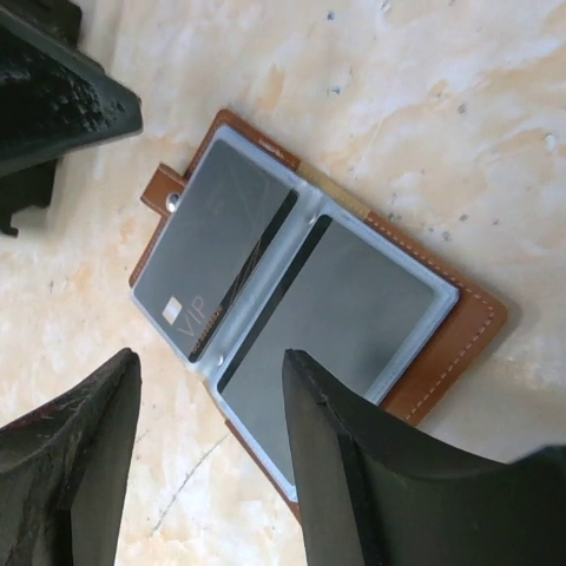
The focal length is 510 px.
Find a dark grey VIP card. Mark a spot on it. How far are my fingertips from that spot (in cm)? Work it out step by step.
Where the fingertips would meet: at (213, 356), depth ~ 14.9 cm
Dark grey VIP card: at (235, 205), depth ~ 21.5 cm
Ahead = object depth - fingertip depth = 21.5 - 14.9 = 6.6 cm
Right of the fingertips ~ 0.7 cm
Down from the fingertips ~ -5.4 cm
Total distance = sqrt(ahead**2 + right**2 + down**2) = sqrt(6.6**2 + 0.7**2 + (-5.4)**2) = 8.6 cm
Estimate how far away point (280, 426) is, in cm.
18.9
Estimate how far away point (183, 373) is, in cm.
24.5
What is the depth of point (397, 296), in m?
0.163
